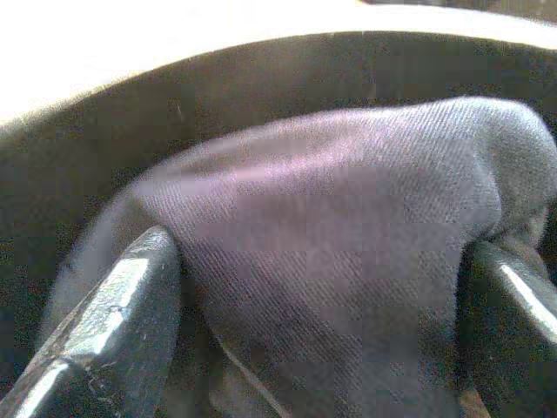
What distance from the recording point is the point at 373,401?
7.8 centimetres

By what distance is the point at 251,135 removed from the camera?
0.307 feet

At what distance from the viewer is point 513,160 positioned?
8.3 centimetres

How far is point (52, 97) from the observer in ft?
0.30

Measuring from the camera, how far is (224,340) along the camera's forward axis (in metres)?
0.09

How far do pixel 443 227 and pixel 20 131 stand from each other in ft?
0.35

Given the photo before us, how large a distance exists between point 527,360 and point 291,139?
6.5 cm

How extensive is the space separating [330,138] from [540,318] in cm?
5.3

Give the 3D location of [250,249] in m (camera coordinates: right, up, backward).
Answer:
(-0.007, -0.010, -0.084)

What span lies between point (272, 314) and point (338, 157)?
3.8 cm

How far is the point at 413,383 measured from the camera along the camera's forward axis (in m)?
0.08

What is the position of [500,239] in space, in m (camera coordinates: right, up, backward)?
(0.054, -0.007, -0.086)

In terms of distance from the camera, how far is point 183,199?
0.293 ft

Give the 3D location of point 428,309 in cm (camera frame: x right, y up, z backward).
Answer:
(3.2, -2.2, -7.7)

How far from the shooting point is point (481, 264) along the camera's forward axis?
78 millimetres

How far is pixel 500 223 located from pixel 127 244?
9.6 cm

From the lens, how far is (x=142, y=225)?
95 mm
